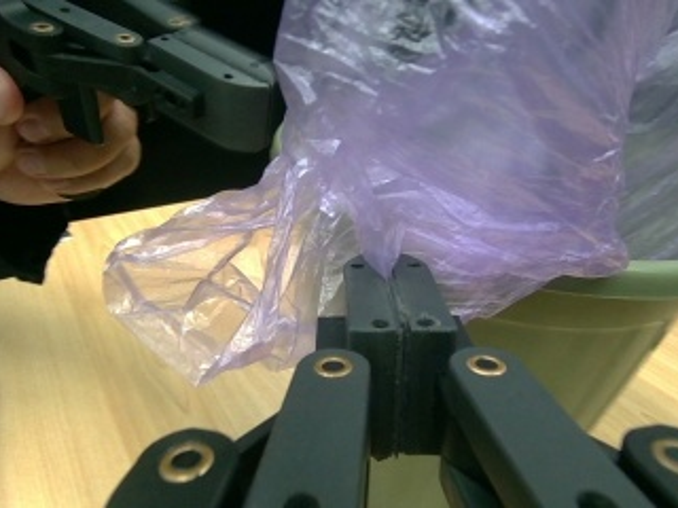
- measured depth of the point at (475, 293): 4.4 in
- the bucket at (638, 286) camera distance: 5.0 in
